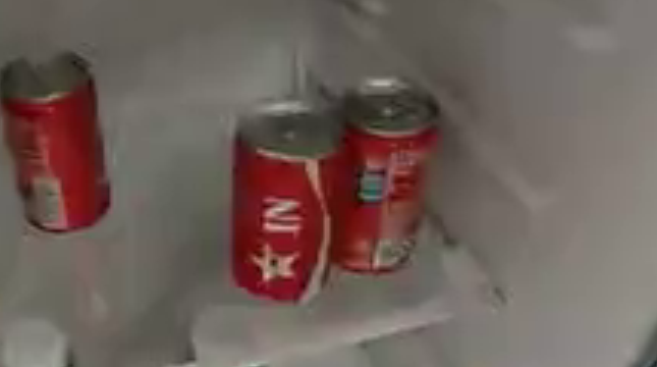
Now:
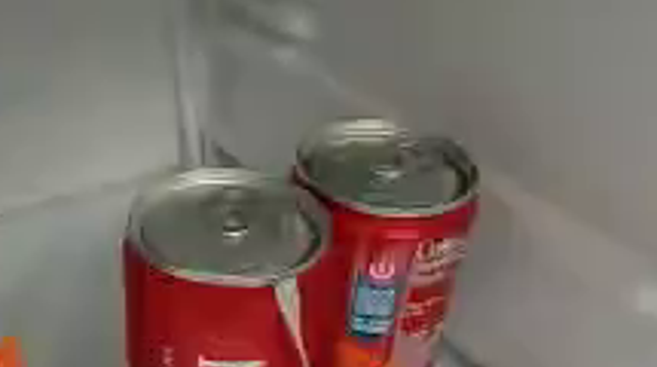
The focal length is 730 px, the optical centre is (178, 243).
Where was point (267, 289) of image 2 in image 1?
[302, 163]
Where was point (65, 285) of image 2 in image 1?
[201, 170]
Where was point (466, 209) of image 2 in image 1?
[427, 133]
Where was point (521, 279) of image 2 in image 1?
[475, 182]
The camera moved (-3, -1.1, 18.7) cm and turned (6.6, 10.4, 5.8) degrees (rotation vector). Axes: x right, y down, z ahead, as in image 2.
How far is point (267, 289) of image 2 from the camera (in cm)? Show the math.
Match in image 1: (302, 163)
Lens distortion: small
Corrected for the turn = (302, 163) rotated by (-6.6, -10.4, -5.8) degrees = (164, 243)
Disparity in x = 164 - 267 = -103 px
Pixels from centre = 164 - 178 = -14 px
Depth = (focal length * move right - pixels from centre * move ahead) / disparity = (730 * (-3) - (-14) * 18.7) / (-103) = (-2190 - (-261.8)) / (-103) = -1928.2 / (-103) = 18.7 cm
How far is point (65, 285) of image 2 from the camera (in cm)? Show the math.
Match in image 1: (201, 170)
Lens distortion: small
Corrected for the turn = (201, 170) rotated by (-6.6, -10.4, -5.8) degrees = (65, 259)
Disparity in y = 259 - 285 = -26 px
Pixels from centre = 259 - 243 = 16 px
Depth = (focal length * move down - pixels from centre * move ahead) / disparity = (730 * (-1.1) - 16 * 18.7) / (-26) = (-803 - 299.2) / (-26) = -1102.2 / (-26) = 42.4 cm
